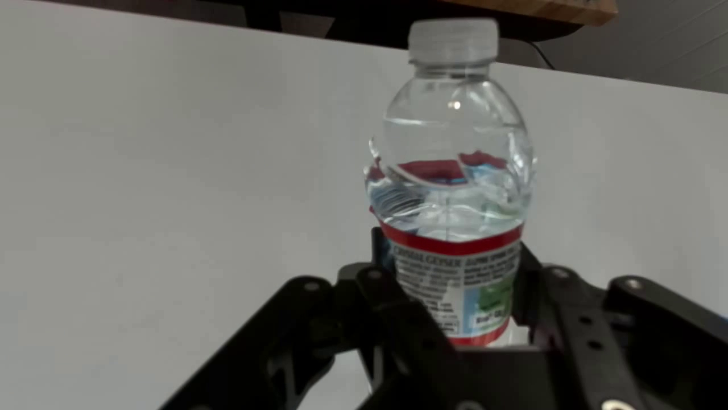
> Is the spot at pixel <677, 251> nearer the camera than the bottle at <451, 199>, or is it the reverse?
The bottle at <451, 199>.
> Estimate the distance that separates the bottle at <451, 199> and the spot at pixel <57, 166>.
8.2in.
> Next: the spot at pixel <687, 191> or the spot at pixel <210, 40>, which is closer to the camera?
The spot at pixel <210, 40>.
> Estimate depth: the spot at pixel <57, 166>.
8.5in.
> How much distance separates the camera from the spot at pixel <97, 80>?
9.3in.
